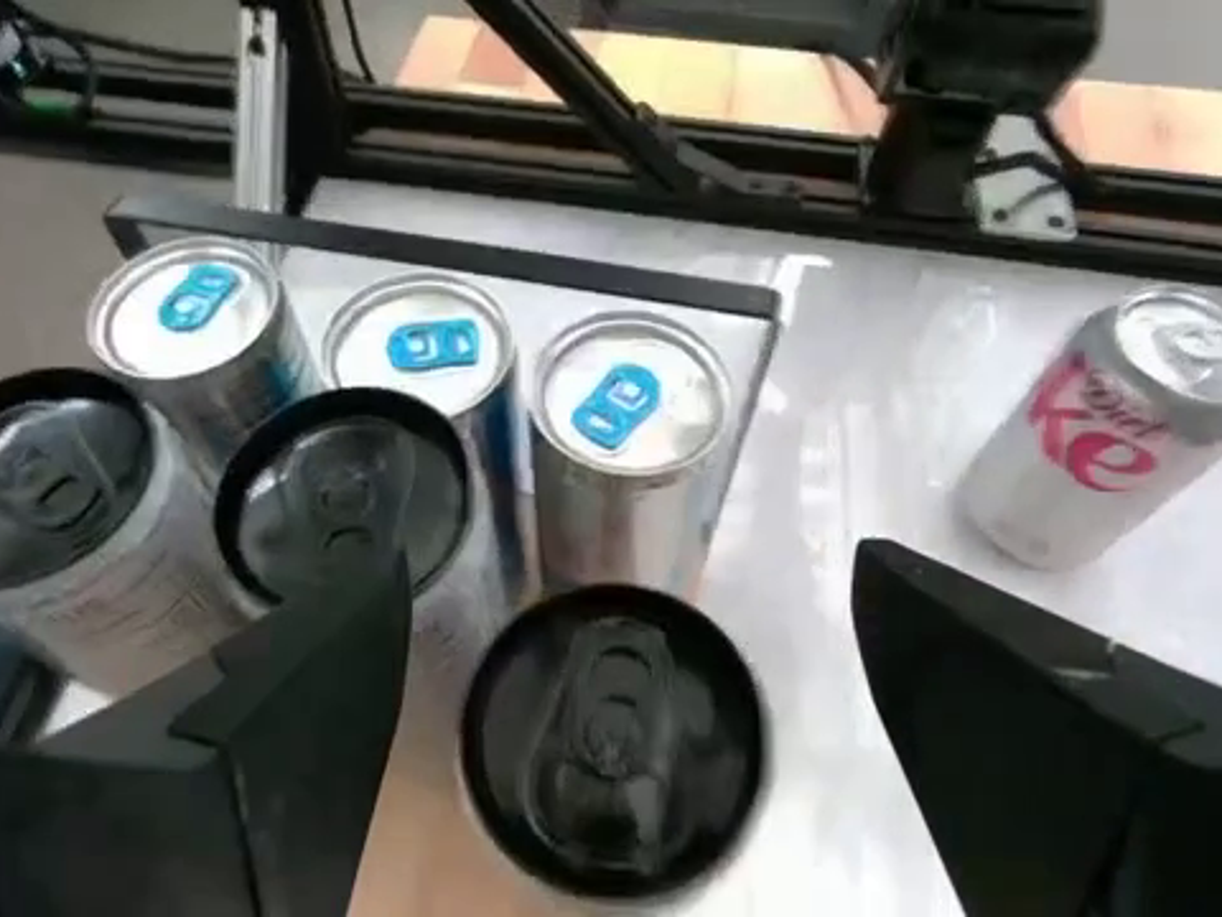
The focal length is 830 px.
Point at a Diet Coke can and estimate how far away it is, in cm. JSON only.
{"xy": [1116, 434], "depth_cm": 29.4}
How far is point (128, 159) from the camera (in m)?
0.538
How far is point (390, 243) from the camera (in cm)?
23.6
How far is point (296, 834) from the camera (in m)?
0.071
